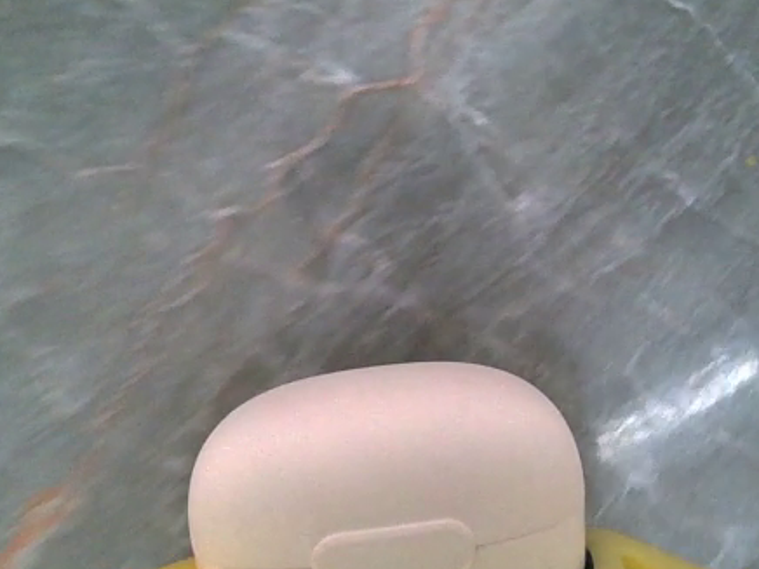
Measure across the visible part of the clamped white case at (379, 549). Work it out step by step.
Real size ≈ 4.2 cm
Endpoints: (194, 549), (584, 549)
Size in the image = 584 - 194 = 390 px
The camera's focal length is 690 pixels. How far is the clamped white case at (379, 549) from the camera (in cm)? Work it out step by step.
Distance = focal length · real size / size in the image = 690 · 4.2 / 390 = 7.4 cm
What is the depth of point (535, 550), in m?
0.071
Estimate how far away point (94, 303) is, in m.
0.100
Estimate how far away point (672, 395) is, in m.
0.104
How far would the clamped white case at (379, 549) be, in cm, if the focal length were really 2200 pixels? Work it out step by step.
Distance = focal length · real size / size in the image = 2200 · 4.2 / 390 = 23.7 cm
